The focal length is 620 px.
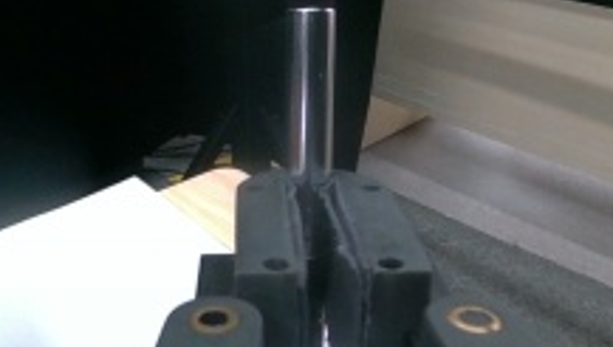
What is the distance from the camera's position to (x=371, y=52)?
4.110ft

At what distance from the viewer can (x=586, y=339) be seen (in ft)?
4.25

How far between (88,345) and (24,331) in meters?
0.05

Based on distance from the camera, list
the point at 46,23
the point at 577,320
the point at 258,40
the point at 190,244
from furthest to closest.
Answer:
1. the point at 577,320
2. the point at 258,40
3. the point at 46,23
4. the point at 190,244

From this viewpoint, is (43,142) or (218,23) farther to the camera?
(218,23)

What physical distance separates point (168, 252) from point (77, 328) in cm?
9.1

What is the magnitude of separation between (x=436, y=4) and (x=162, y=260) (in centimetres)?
120.2

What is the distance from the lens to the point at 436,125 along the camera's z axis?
6.875 feet

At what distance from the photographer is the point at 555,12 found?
1.29m

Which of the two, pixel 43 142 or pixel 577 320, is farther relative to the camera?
pixel 577 320

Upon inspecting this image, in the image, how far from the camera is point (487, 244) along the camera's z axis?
156.9 cm

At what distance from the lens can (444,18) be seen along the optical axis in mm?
1473

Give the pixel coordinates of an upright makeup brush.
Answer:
(306, 60)

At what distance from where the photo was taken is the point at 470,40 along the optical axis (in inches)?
57.01

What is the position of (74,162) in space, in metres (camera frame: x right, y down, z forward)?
(-0.324, -0.016, 0.834)

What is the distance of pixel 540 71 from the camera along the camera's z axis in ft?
4.46

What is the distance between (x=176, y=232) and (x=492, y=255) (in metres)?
1.20

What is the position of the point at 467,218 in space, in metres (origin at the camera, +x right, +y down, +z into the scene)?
(0.420, 0.120, 1.657)
